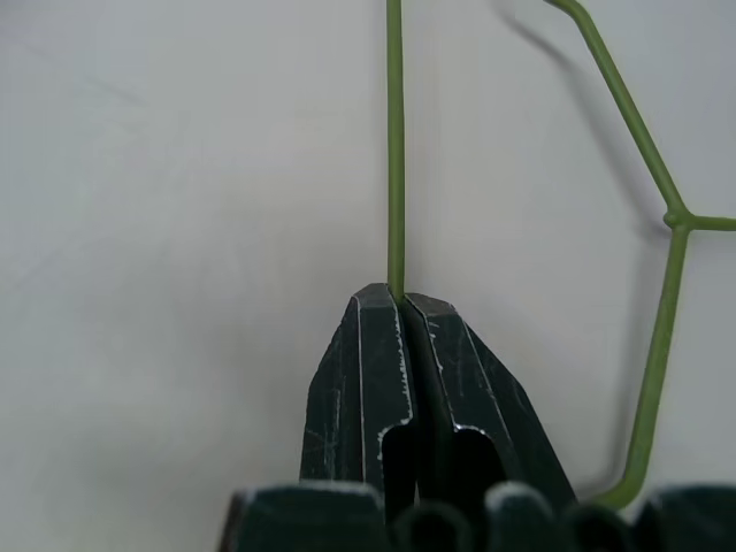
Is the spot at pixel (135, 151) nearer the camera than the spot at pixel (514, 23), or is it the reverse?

The spot at pixel (135, 151).

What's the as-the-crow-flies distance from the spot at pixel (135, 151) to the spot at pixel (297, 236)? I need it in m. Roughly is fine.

Around 0.06 m.

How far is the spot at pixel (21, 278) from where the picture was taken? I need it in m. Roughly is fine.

Around 0.11 m.

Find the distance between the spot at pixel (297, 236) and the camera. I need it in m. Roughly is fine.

Around 0.13 m.

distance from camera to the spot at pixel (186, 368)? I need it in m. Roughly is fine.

Around 0.11 m.

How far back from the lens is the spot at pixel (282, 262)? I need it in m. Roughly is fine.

Around 0.13 m.

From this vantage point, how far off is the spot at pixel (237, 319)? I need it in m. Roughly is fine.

Around 0.12 m.

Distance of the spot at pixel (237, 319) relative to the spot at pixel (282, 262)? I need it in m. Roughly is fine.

Around 0.02 m.

